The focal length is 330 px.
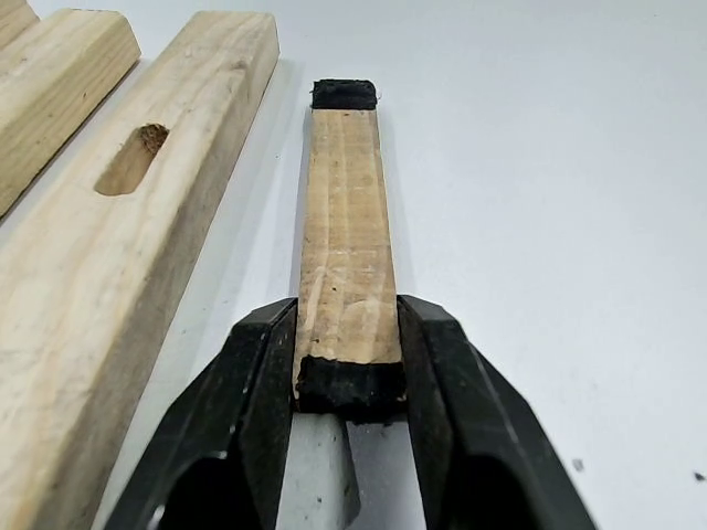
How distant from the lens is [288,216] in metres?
0.123

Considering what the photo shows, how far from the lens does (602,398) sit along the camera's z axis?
0.303ft

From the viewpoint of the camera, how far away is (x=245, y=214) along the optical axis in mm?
123

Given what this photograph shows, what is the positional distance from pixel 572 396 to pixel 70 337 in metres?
0.125

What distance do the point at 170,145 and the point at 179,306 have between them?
0.170 ft

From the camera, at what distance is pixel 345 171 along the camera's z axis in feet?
0.413

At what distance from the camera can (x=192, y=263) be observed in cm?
10.8

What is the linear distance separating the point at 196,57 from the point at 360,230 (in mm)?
99

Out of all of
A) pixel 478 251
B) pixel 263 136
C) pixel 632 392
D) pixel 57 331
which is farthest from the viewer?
pixel 263 136

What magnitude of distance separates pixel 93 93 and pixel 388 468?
0.184m

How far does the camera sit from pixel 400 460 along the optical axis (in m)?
0.083

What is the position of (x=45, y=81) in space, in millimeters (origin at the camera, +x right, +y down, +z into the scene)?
(-111, -75, 120)

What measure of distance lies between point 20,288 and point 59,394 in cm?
3.1

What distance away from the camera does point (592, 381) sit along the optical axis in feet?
0.311

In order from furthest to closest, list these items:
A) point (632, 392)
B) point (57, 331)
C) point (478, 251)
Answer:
point (478, 251) > point (632, 392) > point (57, 331)

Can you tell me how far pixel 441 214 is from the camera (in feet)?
0.408

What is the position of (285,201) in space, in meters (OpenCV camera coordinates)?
(-0.024, -0.032, 0.127)

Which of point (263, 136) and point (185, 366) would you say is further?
point (263, 136)

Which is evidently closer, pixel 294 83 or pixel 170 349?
pixel 170 349

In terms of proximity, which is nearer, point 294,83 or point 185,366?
point 185,366

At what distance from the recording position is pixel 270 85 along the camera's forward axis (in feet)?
0.533

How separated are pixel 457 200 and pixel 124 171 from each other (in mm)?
116

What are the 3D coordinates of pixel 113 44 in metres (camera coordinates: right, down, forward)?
(-0.105, -0.107, 0.147)
